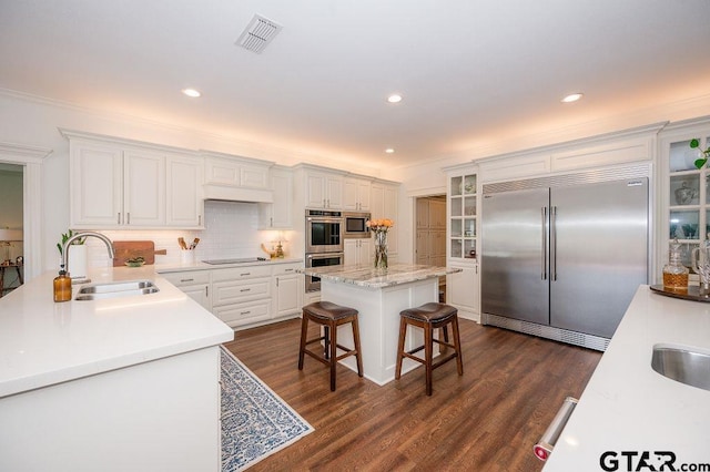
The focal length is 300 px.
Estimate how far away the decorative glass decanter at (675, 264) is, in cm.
193.5
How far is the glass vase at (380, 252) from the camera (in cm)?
307.8
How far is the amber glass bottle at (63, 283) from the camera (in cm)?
155.9
